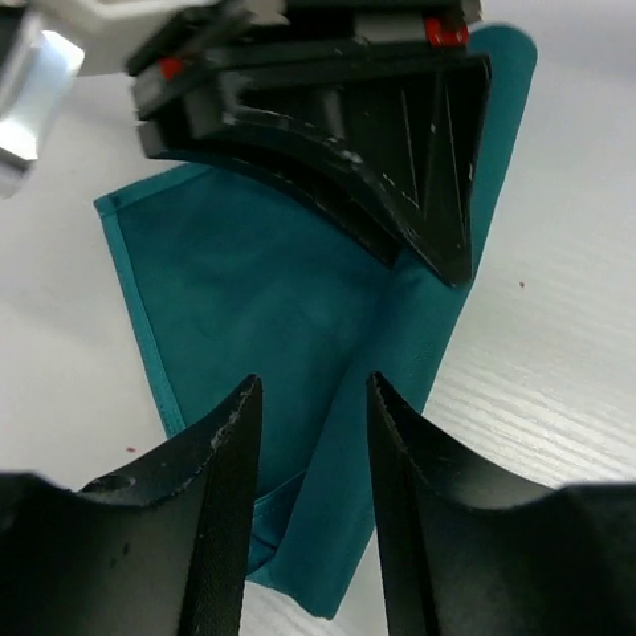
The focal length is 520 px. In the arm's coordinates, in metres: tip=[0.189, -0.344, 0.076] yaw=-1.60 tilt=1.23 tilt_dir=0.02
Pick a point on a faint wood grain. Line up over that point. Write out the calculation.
Faint wood grain: pixel (600, 292)
Where the gripper would land: (332, 415)
Offset right in the image ≈ 0.113 m
Offset up in the image ≈ 0.051 m
Image right, in the arm's axes = (cos(yaw), sin(yaw)) = (cos(-1.60), sin(-1.60)) = (-0.029, -1.000)
Image up, in the arm's axes = (-sin(yaw), cos(yaw)) = (1.000, -0.029)
Move = offset right × image right + offset up × image up = 0.113 × (-0.029, -1.000) + 0.051 × (1.000, -0.029) = (0.048, -0.114) m
Target = tip + move = (0.189, -0.344) + (0.048, -0.114) = (0.237, -0.458) m
Distance to move = √(0.048² + (-0.114)²) = 0.124 m
Already lined up (within 0.02 m)? 0.124 ≥ 0.02, so no
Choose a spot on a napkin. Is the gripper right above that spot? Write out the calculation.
Napkin: pixel (256, 304)
Where the gripper would land: (332, 415)
Offset right in the image ≈ -0.036 m
Offset up in the image ≈ 0.054 m
Image right, in the arm's axes = (cos(yaw), sin(yaw)) = (cos(-1.60), sin(-1.60)) = (-0.029, -1.000)
Image up, in the arm's axes = (-sin(yaw), cos(yaw)) = (1.000, -0.029)
Move = offset right × image right + offset up × image up = -0.036 × (-0.029, -1.000) + 0.054 × (1.000, -0.029) = (0.055, 0.034) m
Target = tip + move = (0.189, -0.344) + (0.055, 0.034) = (0.244, -0.310) m
Distance to move = √(0.055² + 0.034²) = 0.065 m
Lined up (within 0.02 m)? 0.065 ≥ 0.02, so no
